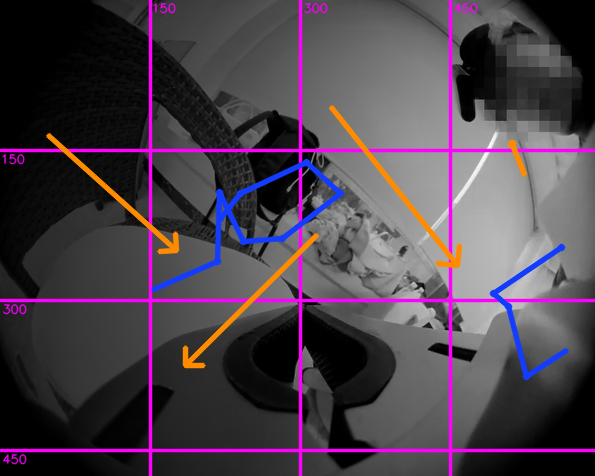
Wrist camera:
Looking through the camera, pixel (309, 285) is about 79.8 centimetres away.
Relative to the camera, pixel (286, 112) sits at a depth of 62.2 centimetres.
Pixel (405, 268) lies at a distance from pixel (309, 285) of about 55.4 centimetres.
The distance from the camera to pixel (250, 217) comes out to 32.2 centimetres.
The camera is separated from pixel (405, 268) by 64.6 centimetres.
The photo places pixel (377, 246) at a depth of 74.5 centimetres.
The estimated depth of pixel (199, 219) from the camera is 71.3 centimetres.
